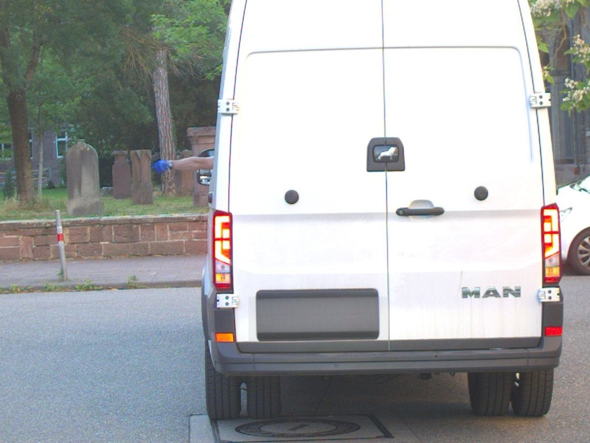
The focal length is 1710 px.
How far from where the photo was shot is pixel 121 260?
2519 cm

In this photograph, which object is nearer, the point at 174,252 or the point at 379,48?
the point at 379,48

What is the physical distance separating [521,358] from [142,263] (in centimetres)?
1591

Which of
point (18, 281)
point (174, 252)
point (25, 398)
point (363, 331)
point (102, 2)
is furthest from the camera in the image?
point (102, 2)

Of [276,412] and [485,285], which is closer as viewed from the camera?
[485,285]

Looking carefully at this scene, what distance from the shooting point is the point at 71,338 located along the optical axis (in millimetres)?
15329

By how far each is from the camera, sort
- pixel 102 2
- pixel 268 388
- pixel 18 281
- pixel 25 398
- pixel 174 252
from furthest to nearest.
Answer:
pixel 102 2
pixel 174 252
pixel 18 281
pixel 25 398
pixel 268 388

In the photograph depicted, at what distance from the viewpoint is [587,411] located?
35.1 ft

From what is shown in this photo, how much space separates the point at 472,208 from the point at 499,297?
491 millimetres

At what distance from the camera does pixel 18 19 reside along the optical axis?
130 ft

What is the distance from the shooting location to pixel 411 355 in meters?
9.08

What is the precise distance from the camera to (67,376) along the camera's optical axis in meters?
12.5

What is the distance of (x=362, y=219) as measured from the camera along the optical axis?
910 cm

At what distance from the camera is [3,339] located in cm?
1528

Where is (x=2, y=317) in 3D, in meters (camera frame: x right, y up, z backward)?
(-3.02, -0.99, -17.52)

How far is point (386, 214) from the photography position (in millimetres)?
9083

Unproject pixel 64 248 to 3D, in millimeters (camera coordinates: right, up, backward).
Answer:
(-3460, -403, -25520)

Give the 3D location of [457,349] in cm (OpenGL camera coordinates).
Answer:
(86, -67, -908)

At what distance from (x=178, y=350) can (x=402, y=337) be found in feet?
18.2

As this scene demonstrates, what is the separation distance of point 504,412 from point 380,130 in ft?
6.72

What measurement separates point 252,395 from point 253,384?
56 cm

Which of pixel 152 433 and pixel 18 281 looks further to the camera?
pixel 18 281

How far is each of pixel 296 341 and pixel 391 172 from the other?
1.02m
